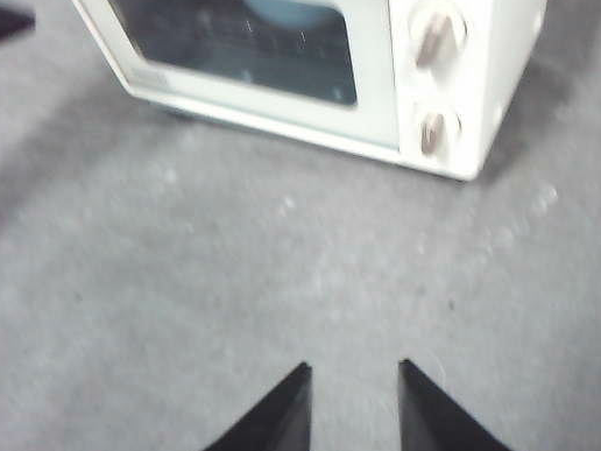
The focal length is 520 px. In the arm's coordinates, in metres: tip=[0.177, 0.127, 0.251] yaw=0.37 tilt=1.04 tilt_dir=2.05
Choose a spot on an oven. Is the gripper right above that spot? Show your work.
Oven: pixel (374, 90)
Going straight down, the gripper lands: below the image
Offset right in the image ≈ -0.007 m
Offset up in the image ≈ 0.281 m
Image right, in the arm's axes = (cos(yaw), sin(yaw)) = (cos(0.37), sin(0.37)) = (0.932, 0.362)
Image up, in the arm's axes = (-sin(yaw), cos(yaw)) = (-0.362, 0.932)
Move = offset right · image right + offset up · image up = -0.007 · (0.932, 0.362) + 0.281 · (-0.362, 0.932) = (-0.108, 0.259) m
Goal = tip + move = (0.177, 0.127) + (-0.108, 0.259) = (0.069, 0.386) m
Length of the move = √((-0.108)² + 0.259²) = 0.281 m
Lined up (within 0.02 m)? 0.281 ≥ 0.02, so no
